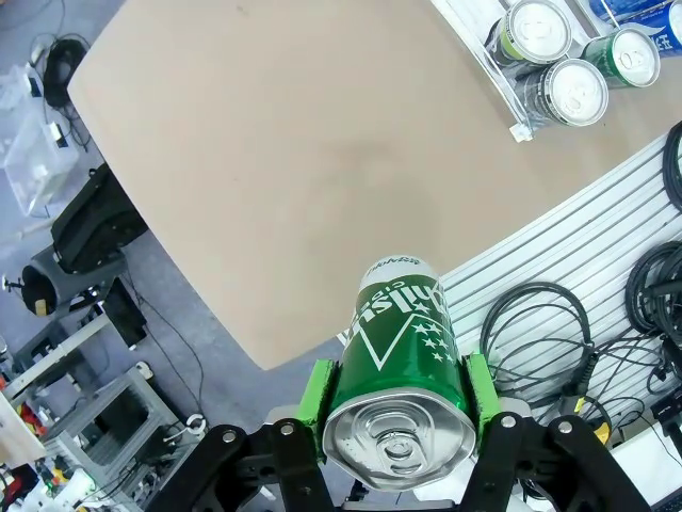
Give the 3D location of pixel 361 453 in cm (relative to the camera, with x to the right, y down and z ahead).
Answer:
(0.7, 6.3, 11.4)

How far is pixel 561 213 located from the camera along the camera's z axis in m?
0.540

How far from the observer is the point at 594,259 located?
1.798 ft

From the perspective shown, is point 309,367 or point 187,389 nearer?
point 309,367

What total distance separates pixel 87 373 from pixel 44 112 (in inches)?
66.18

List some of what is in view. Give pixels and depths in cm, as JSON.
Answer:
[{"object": "can", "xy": [404, 353], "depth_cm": 12.2}]

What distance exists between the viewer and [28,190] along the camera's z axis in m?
1.639

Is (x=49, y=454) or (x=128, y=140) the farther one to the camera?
(x=49, y=454)

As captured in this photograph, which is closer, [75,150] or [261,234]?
[261,234]

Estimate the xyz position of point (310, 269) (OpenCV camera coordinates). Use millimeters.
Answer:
(-38, 14, 508)

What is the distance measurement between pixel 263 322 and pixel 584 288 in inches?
21.02

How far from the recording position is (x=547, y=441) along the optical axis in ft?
0.294

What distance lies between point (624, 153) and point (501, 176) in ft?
0.556

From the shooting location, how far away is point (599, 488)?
0.218 feet

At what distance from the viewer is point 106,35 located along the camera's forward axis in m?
0.449

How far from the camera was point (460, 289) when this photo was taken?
620 millimetres

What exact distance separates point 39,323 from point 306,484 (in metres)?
3.003

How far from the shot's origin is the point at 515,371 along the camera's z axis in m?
0.647
